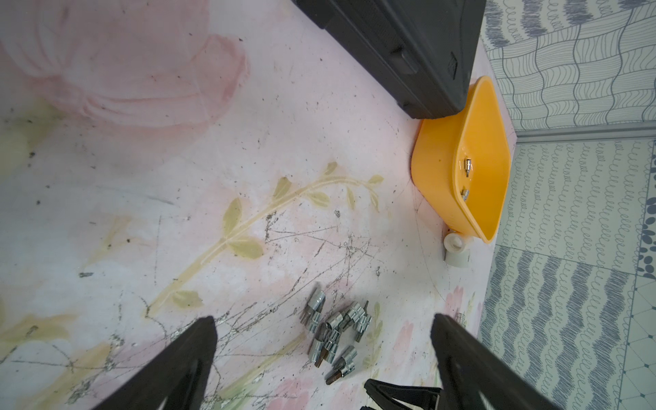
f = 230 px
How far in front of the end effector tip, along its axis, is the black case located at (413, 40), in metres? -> 0.159 metres
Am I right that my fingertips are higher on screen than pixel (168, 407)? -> yes
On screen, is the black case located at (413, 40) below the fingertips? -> no
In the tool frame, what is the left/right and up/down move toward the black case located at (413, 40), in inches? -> right by 2.9 inches, then up by 4.4 inches
